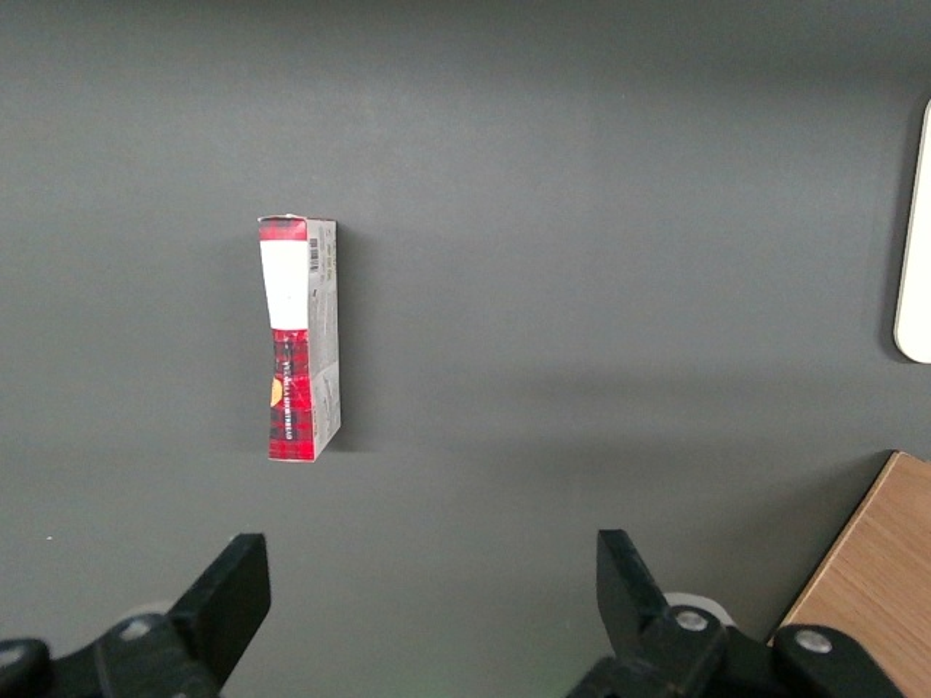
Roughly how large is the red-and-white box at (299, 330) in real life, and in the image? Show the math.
True size: about 20.8 cm
Edges: (297, 215), (303, 461)
Size in pixels = sqrt((303 - 297)^2 + (461 - 215)^2) = 246 px
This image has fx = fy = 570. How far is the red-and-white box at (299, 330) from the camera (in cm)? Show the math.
Depth = focal length * true size / size in pixels = 570 * 20.8 / 246 = 48.2 cm
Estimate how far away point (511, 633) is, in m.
0.625
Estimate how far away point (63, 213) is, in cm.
52.3
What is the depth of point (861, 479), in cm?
58.3
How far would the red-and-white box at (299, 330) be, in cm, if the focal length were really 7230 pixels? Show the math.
Depth = focal length * true size / size in pixels = 7230 * 20.8 / 246 = 611.3 cm
